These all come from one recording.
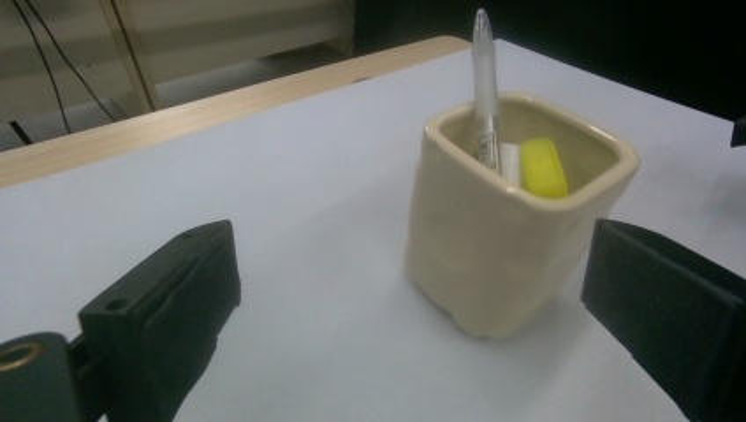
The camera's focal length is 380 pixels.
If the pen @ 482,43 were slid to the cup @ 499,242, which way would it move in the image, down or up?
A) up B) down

B

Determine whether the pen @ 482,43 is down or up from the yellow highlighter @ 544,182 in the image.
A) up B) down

A

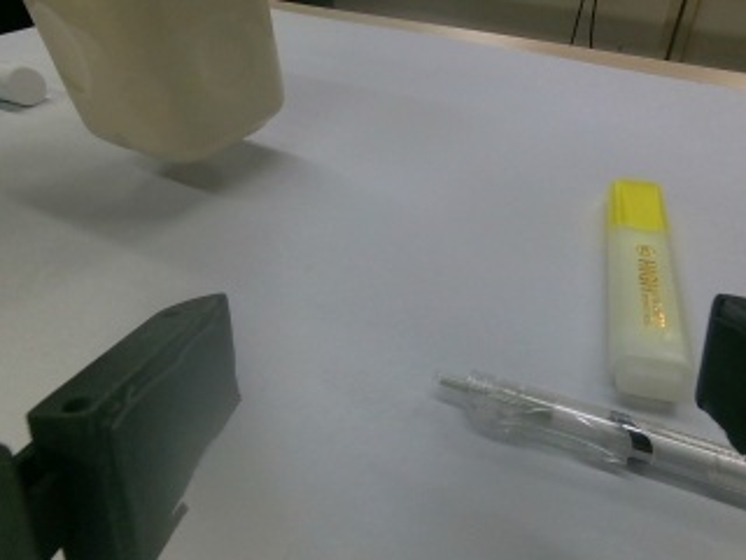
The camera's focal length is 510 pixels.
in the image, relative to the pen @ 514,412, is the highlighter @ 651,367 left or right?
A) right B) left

A

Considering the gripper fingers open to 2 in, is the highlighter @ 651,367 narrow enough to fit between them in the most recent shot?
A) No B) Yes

B

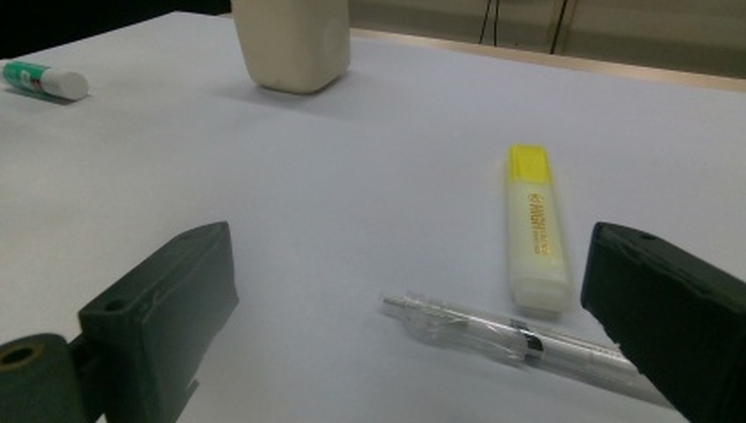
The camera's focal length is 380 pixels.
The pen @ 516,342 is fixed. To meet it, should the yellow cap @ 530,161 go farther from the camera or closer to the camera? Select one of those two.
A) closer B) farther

A

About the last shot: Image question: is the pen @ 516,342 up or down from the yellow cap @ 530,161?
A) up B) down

B

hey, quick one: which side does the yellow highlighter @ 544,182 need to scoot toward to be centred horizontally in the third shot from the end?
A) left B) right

A

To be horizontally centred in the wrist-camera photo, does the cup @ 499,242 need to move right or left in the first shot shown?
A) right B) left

B

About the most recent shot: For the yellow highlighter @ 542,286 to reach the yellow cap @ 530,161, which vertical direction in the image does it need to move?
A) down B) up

B

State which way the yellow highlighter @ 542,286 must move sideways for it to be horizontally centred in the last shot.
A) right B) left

B

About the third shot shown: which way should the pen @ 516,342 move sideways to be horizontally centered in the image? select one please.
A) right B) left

B

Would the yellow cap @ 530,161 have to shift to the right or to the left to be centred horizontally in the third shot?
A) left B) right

A

